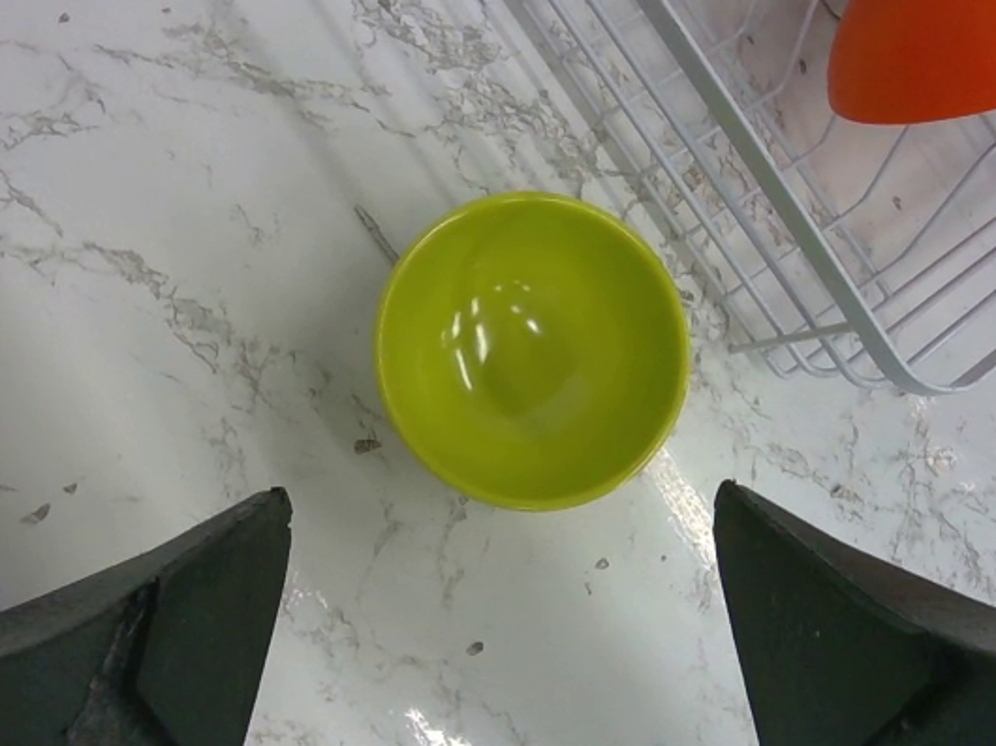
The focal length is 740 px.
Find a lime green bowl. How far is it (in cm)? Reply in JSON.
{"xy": [532, 352], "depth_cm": 29.9}
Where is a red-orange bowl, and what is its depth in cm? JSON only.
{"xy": [942, 38], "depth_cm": 23.9}
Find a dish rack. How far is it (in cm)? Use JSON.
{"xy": [867, 254], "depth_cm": 34.2}
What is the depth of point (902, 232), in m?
0.345
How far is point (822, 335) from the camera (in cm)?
24.9
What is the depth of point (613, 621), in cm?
31.0
